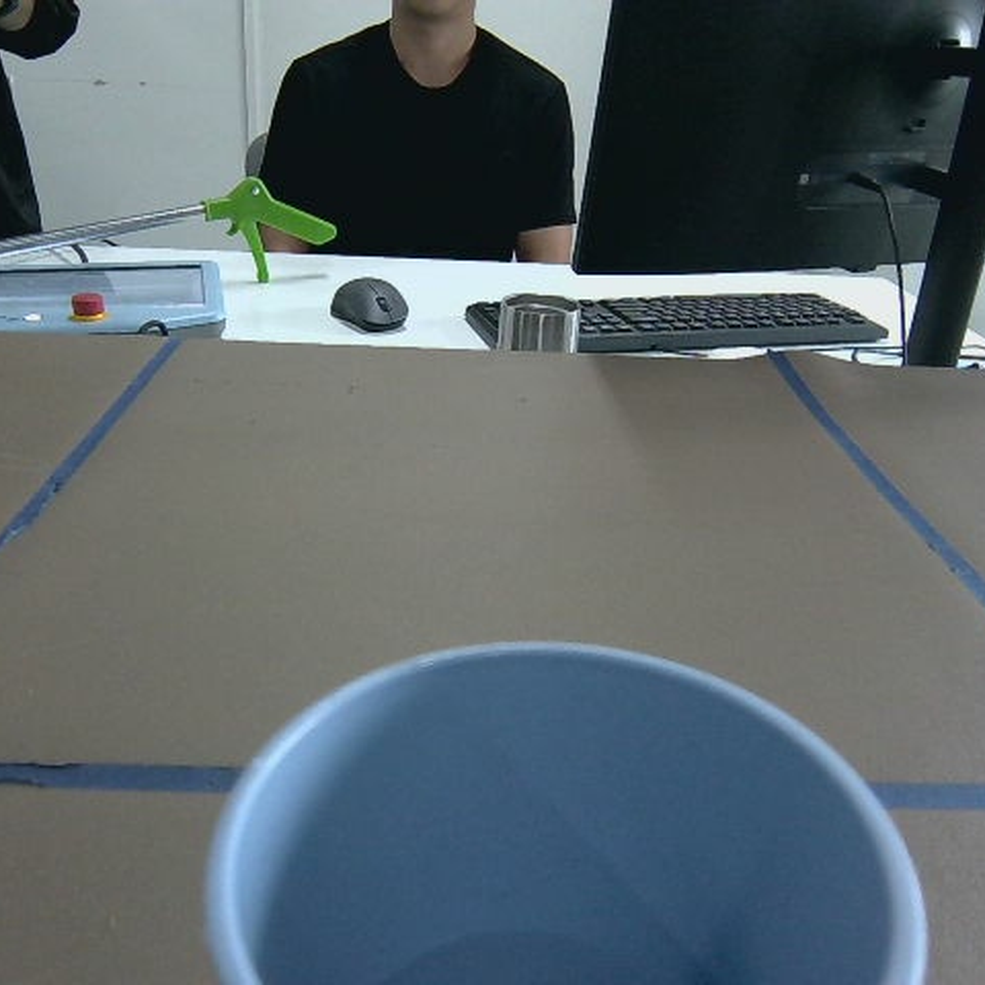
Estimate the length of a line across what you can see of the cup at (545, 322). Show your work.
Real size: about 5.5 cm
Edge pixels: (500, 321), (578, 324)
Size in pixels = sqrt((578 - 500)^2 + (324 - 321)^2) = 78 px
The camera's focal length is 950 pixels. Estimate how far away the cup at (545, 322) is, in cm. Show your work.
Depth = focal length * real size / size in pixels = 950 * 5.5 / 78 = 67.0 cm
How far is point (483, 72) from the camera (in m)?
1.408
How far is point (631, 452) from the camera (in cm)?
49.9
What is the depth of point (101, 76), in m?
2.302
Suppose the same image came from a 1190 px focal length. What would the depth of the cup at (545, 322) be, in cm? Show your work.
Depth = focal length * real size / size in pixels = 1190 * 5.5 / 78 = 83.9 cm
